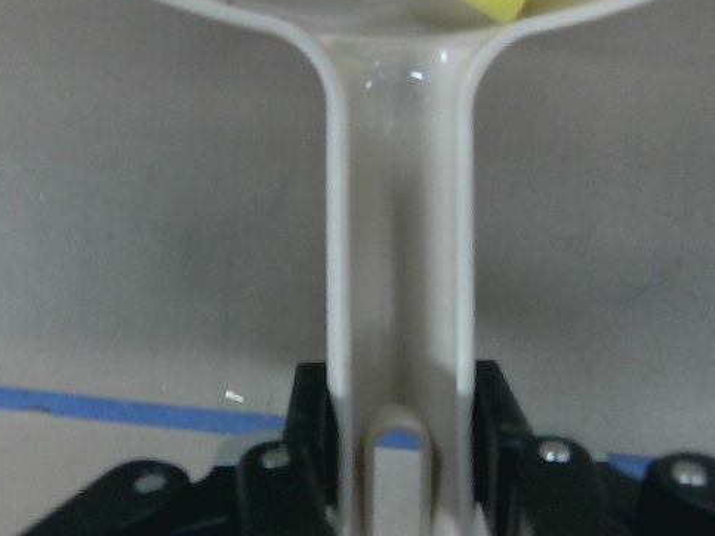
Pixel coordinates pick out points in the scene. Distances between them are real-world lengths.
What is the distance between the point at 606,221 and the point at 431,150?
5.31 inches

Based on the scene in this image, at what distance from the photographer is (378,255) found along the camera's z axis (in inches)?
6.21

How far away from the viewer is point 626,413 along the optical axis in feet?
0.863

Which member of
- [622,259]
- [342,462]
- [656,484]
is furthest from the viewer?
[622,259]

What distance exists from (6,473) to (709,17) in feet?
1.073

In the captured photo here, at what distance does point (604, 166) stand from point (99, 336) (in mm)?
208

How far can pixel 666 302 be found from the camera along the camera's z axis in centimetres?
26.4

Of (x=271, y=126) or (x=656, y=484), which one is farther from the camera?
(x=271, y=126)

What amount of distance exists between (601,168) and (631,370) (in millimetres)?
78

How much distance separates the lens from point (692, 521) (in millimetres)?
101

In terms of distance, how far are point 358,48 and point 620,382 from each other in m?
0.172

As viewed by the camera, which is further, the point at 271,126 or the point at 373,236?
the point at 271,126

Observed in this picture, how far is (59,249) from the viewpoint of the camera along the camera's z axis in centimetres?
27.0

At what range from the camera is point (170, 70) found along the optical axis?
26.9 centimetres

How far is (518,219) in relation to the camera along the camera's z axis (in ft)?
0.871

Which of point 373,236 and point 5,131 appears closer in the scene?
point 373,236

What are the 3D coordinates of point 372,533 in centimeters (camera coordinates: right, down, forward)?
(0.3, 5.8, 14.9)

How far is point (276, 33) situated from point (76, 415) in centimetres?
18.8

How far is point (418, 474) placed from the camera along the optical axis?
15.7 centimetres

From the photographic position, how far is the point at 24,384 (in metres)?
0.268

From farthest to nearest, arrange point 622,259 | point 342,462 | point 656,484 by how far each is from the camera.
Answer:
point 622,259 → point 342,462 → point 656,484

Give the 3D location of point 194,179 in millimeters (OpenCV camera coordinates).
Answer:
(-64, -35, 268)

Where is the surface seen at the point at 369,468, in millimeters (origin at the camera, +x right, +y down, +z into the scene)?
(3, 43, 148)
